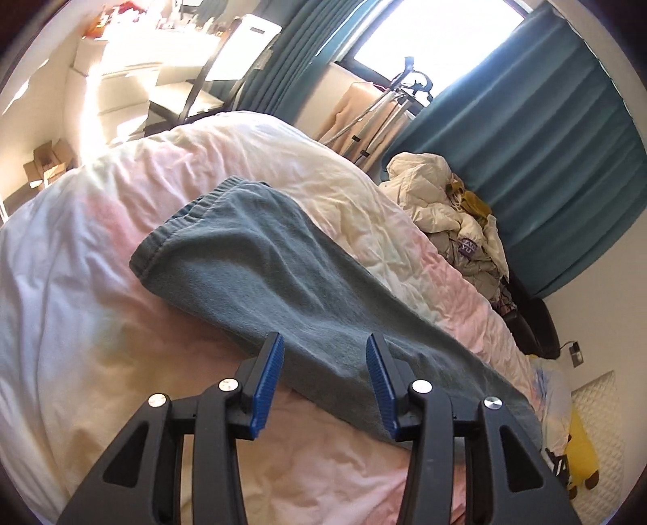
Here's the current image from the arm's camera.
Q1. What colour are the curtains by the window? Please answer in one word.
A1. Blue

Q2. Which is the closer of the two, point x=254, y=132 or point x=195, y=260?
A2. Looking at point x=254, y=132 and point x=195, y=260, the camera sits closer to point x=195, y=260.

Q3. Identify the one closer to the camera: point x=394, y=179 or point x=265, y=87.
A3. When point x=394, y=179 and point x=265, y=87 are compared by distance to the camera, the closer is point x=394, y=179.

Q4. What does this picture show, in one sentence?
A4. It shows a gripper held over a folded garment on a bed in a bright bedroom.

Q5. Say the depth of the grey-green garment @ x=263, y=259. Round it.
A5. The grey-green garment @ x=263, y=259 appears at a camera distance of 24 centimetres.

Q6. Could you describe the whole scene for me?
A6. A folded grey-green garment lies across a bed with pastel tie-dye style bedding, and two black gripper fingers with blue pads reach in from the bottom. Behind the bed, a pile of clothes sits near a window with long curtains and a tripod-like stand. A chair, white drawers and an open cardboard box are on the left side of the room.

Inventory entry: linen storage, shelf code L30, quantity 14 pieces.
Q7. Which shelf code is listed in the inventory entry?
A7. The listed shelf code is L30.

